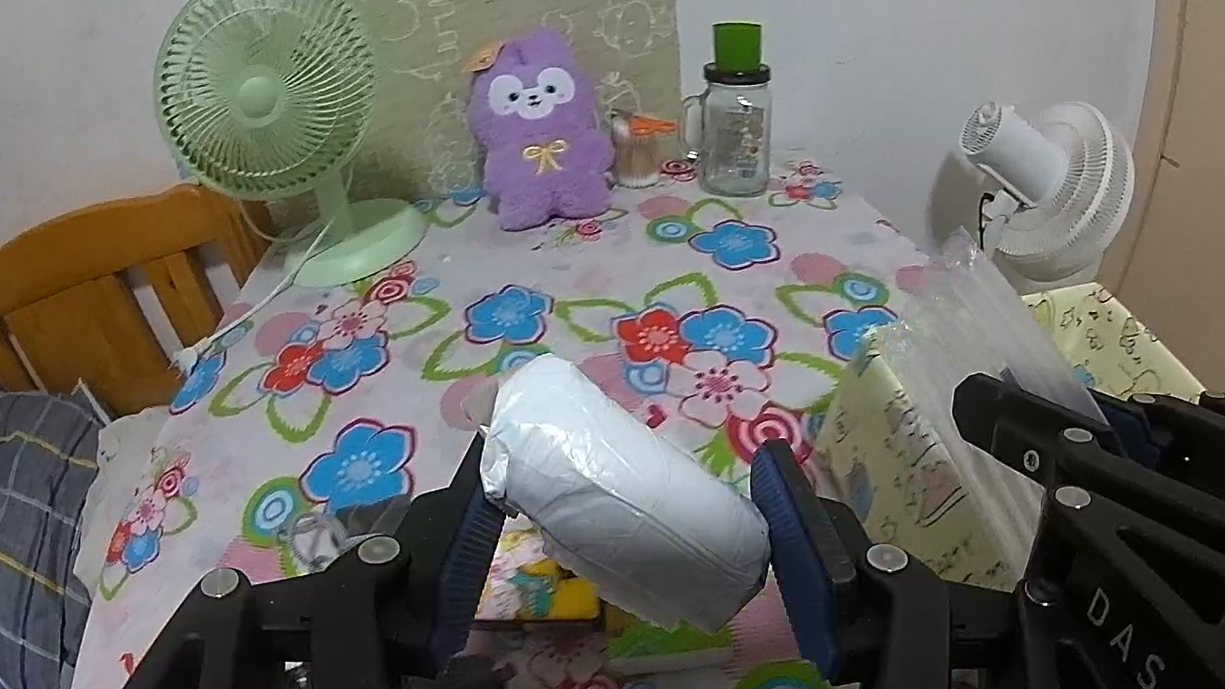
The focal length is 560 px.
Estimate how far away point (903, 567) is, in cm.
7.1
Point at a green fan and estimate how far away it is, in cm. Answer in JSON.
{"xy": [264, 67], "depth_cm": 35.2}
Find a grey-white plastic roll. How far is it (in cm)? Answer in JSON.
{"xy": [629, 513], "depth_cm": 9.4}
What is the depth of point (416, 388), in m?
0.383
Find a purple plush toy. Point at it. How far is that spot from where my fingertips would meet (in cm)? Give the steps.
Where the fingertips would meet: at (627, 447), depth ≈ 13.1 cm
Purple plush toy: at (533, 117), depth ≈ 54.6 cm
Ahead = object depth - fingertip depth = 54.6 - 13.1 = 41.5 cm
Right of the fingertips ≈ -9.7 cm
Down from the fingertips ≈ -22.1 cm
Total distance = √(ahead² + right² + down²) = √(41.5² + (-9.7)² + (-22.1)²) = 48.0 cm
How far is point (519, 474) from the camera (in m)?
0.095
